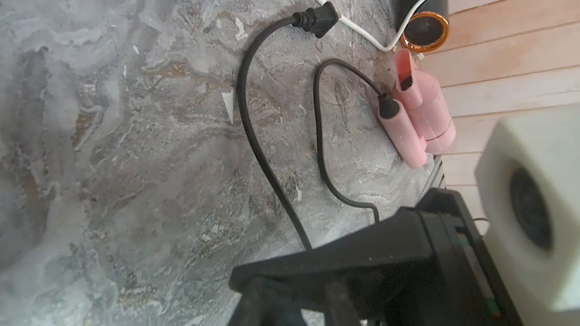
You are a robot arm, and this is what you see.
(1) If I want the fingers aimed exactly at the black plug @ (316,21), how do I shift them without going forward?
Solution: Right by 1.8 centimetres, up by 3.9 centimetres
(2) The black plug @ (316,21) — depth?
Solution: 25.3 centimetres
